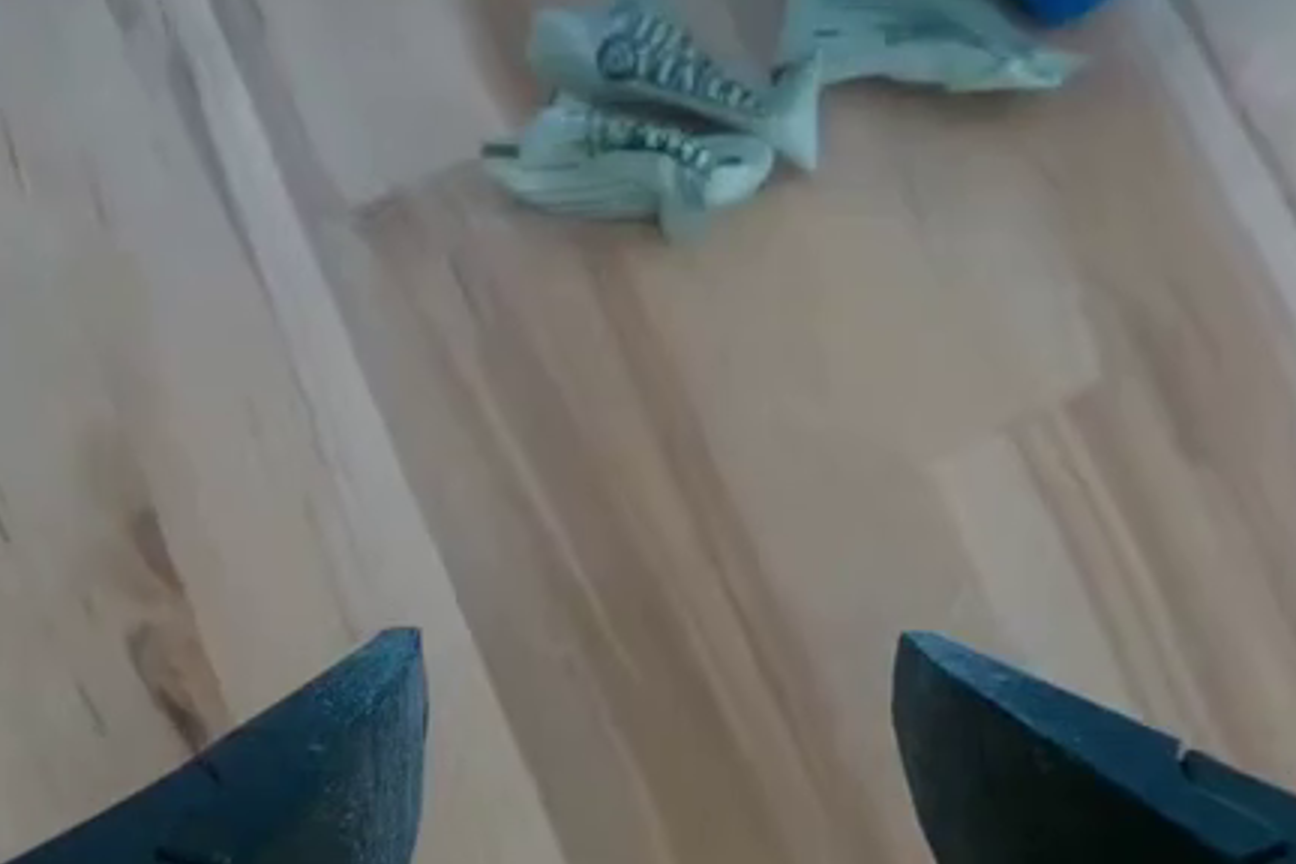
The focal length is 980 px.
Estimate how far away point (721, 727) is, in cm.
17.1
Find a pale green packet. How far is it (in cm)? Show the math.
Location: (904, 28)
Edges: (787, 17), (1024, 34)
Span in the image = √((1024 − 787)² + (34 − 17)²) = 238 px
Physical span ≈ 4.4 cm
Distance = focal length × physical span / span in the image = 980 × 4.4 / 238 = 18.1 cm
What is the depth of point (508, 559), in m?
0.175
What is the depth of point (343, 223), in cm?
18.4
